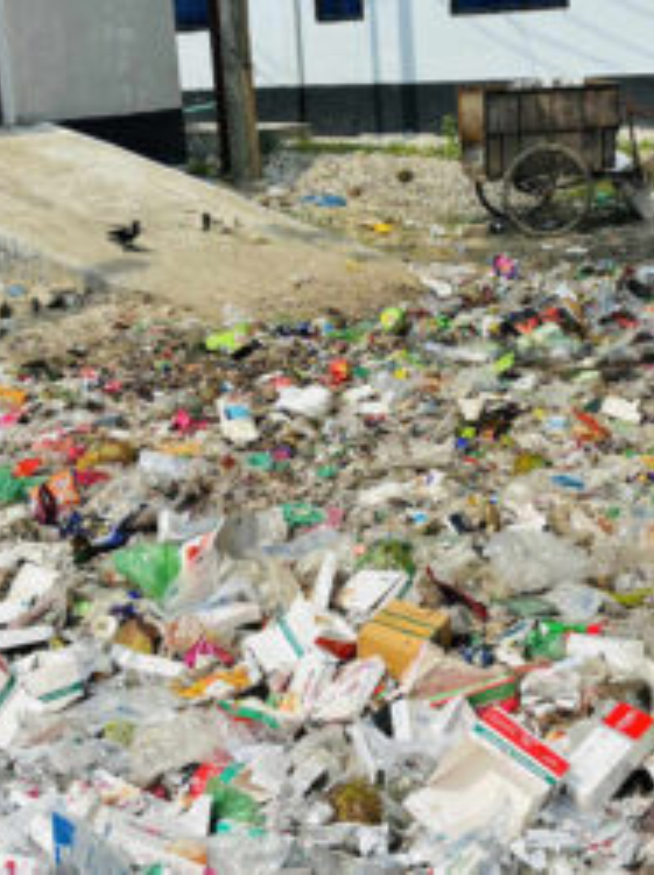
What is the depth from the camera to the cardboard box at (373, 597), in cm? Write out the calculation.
Edges: (340, 608), (405, 571)
True size across the line of sight ≈ 22.3 cm
Size in pixels = √((405 - 340)² + (608 - 571)²) = 75 px
Focal length ≈ 1250 px
Depth = focal length · true size / size in pixels = 1250 · 22.3 / 75 = 371.7 cm
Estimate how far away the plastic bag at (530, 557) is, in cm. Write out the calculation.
Edges: (487, 561), (590, 561)
True size across the line of sight ≈ 32.3 cm
Size in pixels = 590 - 487 = 103 px
Depth = focal length · true size / size in pixels = 1250 · 32.3 / 103 = 392.0 cm
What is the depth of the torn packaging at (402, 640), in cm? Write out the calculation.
Edges: (444, 612), (388, 672)
True size across the line of sight ≈ 22.1 cm
Size in pixels = √((444 - 388)² + (672 - 612)²) = 82 px
Depth = focal length · true size / size in pixels = 1250 · 22.1 / 82 = 336.9 cm
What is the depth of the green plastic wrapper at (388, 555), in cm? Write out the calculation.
Edges: (359, 558), (417, 566)
True size across the line of sight ≈ 18.7 cm
Size in pixels = √((417 - 359)² + (566 - 558)²) = 59 px
Depth = focal length · true size / size in pixels = 1250 · 18.7 / 59 = 396.2 cm
